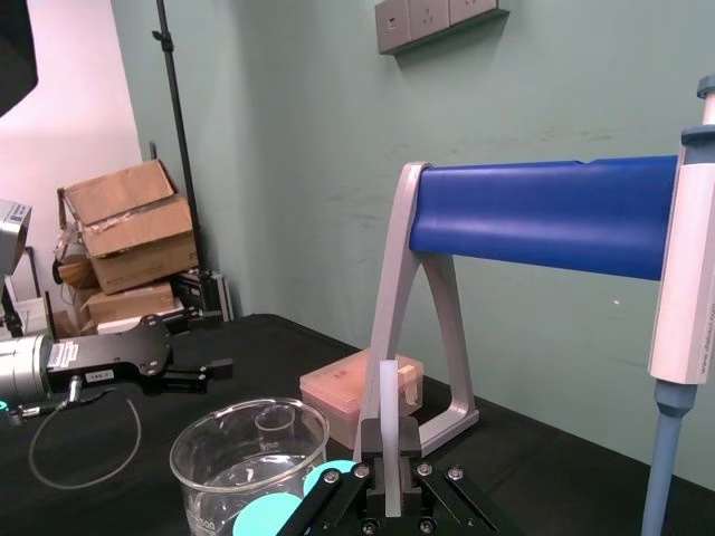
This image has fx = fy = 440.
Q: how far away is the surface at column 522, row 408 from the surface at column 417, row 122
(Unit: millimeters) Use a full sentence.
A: A string stretched from the surface at column 417, row 122 to the surface at column 522, row 408 would measure 568 mm.
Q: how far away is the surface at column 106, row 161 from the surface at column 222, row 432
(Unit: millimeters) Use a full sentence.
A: A string stretched from the surface at column 222, row 432 to the surface at column 106, row 161 would measure 2371 mm.
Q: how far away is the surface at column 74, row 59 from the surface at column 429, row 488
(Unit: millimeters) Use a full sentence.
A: A string stretched from the surface at column 429, row 488 to the surface at column 74, row 59 would measure 2615 mm.
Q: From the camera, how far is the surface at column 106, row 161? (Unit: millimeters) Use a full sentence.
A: The surface at column 106, row 161 appears at a camera distance of 2222 mm.
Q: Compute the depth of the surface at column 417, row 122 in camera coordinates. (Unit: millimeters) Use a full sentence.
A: The camera is separated from the surface at column 417, row 122 by 842 mm.
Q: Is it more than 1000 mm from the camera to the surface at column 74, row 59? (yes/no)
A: Yes.
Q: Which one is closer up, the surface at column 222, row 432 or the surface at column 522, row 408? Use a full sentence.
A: The surface at column 222, row 432 and the surface at column 522, row 408 differ in depth, and the closer of them is the surface at column 222, row 432.
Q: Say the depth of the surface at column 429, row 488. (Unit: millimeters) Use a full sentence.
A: The image puts the surface at column 429, row 488 at a depth of 143 mm.
